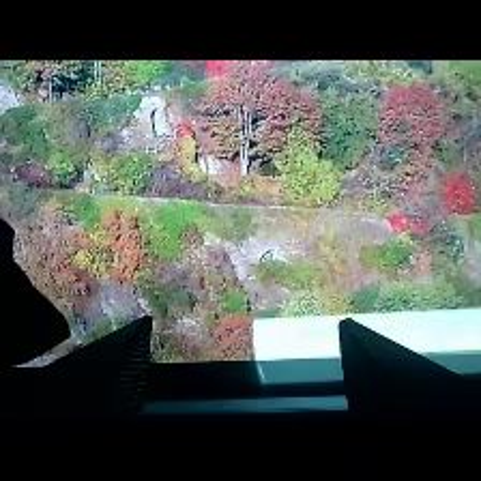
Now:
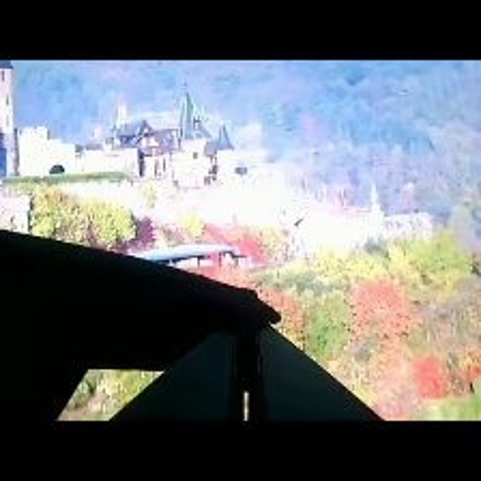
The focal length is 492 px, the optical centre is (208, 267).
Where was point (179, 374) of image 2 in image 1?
on the gripper
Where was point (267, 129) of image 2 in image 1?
out of view
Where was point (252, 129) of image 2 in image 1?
out of view
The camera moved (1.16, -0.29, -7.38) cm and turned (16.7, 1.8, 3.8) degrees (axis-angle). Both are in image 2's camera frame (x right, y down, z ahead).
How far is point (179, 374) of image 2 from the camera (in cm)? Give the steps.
In image 1: it moves with the camera, so can't triangulate
Estimated depth ≈ 12.4 cm
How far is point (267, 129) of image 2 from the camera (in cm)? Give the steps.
In image 1: out of view, so can't triangulate
Estimated depth ≈ 51.3 cm
